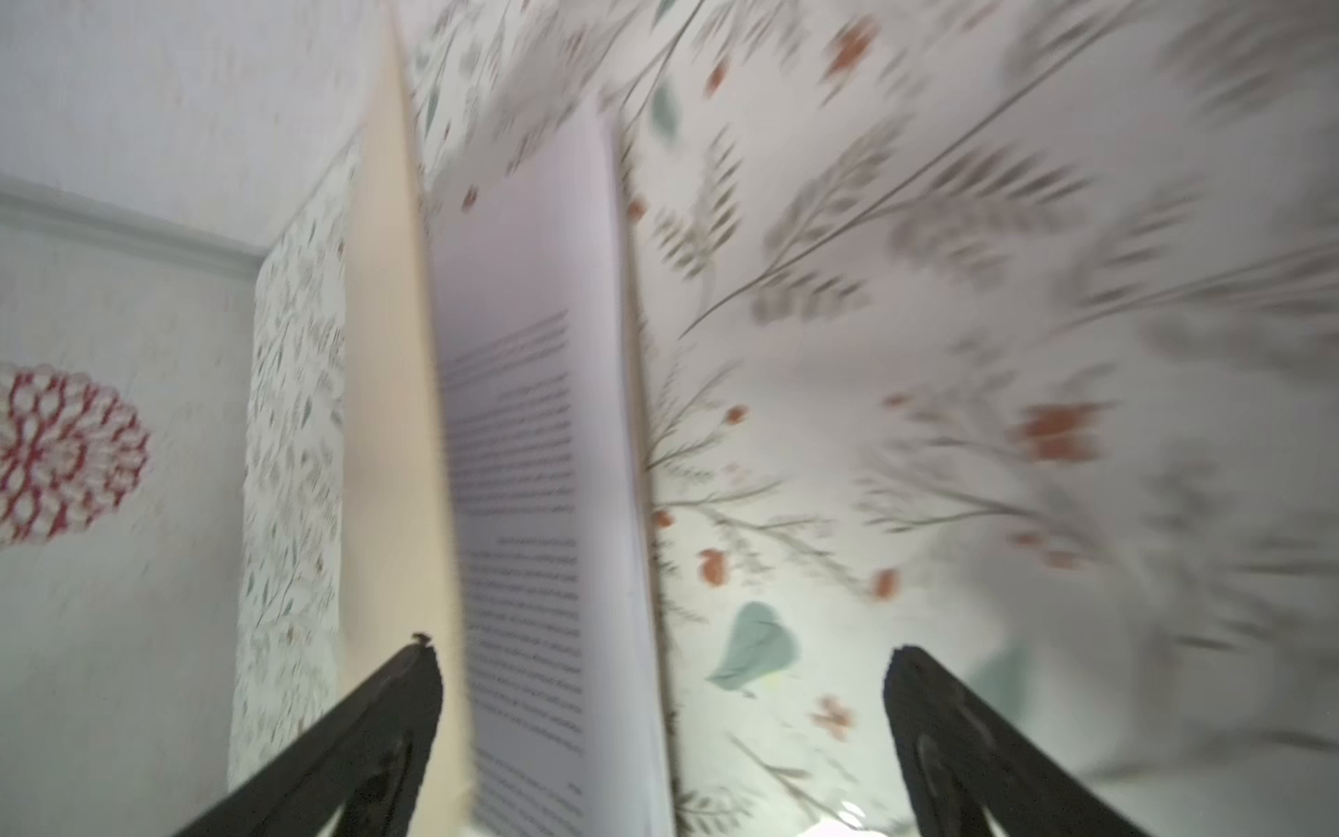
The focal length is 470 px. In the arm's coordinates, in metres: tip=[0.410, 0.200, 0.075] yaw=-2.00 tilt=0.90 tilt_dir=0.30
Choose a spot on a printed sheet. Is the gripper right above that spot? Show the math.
Printed sheet: pixel (528, 471)
Going straight down, the gripper lands at: (782, 616)
Gap right in the image ≈ -0.123 m
Gap up in the image ≈ 0.042 m
Image right, in the arm's axes = (cos(yaw), sin(yaw)) = (cos(-2.00), sin(-2.00)) = (-0.416, -0.909)
Image up, in the arm's axes = (-sin(yaw), cos(yaw)) = (0.909, -0.416)
Move = gap right · image right + gap up · image up = -0.123 · (-0.416, -0.909) + 0.042 · (0.909, -0.416) = (0.089, 0.094) m
Target = tip + move = (0.410, 0.200) + (0.089, 0.094) = (0.499, 0.294) m
Distance to move = √(0.089² + 0.094²) = 0.129 m
Lined up (within 0.02 m)? 0.129 ≥ 0.02, so no
